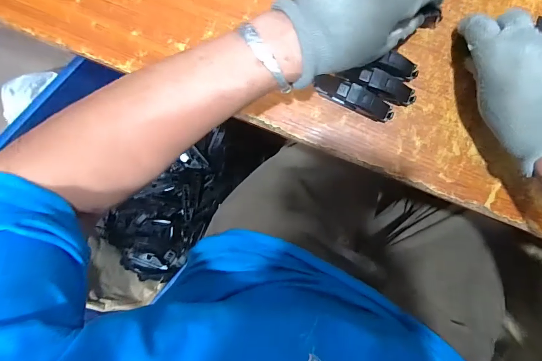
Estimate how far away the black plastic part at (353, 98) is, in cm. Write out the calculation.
Endpoints: (315, 80), (393, 115)
Actual size ≈ 7.9 cm
Size in pixels = sqrt((393 - 315)^2 + (115 - 80)^2) = 85 px
Focal length ≈ 340 px
Depth = focal length * actual size / size in pixels = 340 * 7.9 / 85 = 31.6 cm
